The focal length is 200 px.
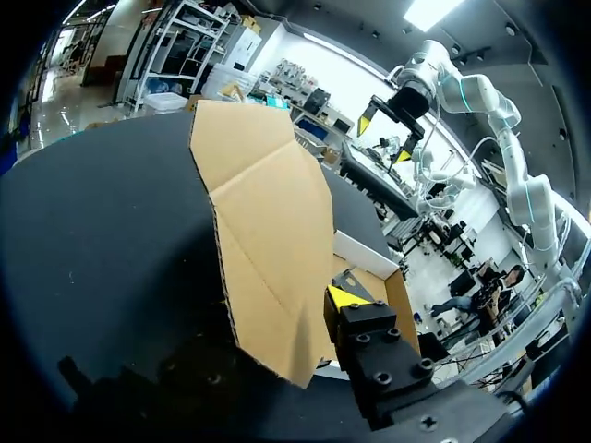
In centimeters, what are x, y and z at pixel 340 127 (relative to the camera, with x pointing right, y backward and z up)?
(101.9, -420.5, 210.8)

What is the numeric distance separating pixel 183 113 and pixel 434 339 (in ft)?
4.502

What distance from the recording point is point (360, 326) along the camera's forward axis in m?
0.072

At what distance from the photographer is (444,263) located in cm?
397.4

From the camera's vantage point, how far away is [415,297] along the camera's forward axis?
196.3 cm

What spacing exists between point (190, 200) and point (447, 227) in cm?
254.5

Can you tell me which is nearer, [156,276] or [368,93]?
[156,276]

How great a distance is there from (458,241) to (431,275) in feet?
9.509

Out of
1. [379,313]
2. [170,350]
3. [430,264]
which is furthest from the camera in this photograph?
[430,264]

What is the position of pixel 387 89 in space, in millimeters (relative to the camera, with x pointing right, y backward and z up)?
(2223, -3690, 3131)

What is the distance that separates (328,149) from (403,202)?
318.1 centimetres

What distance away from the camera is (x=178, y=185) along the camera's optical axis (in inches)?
8.96

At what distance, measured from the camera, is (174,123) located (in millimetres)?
358

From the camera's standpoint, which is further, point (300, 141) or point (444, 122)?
point (444, 122)

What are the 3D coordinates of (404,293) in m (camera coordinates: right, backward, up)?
(0.165, -0.252, -0.119)

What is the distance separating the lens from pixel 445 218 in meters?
4.509

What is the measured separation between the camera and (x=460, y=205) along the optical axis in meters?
4.266

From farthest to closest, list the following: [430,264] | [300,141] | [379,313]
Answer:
[430,264] > [300,141] > [379,313]

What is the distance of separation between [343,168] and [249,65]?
405.7 centimetres

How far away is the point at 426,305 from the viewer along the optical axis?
198.3 cm

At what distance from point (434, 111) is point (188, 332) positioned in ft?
17.904

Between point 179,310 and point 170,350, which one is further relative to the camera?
point 179,310

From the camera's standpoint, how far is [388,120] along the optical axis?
12.997 feet
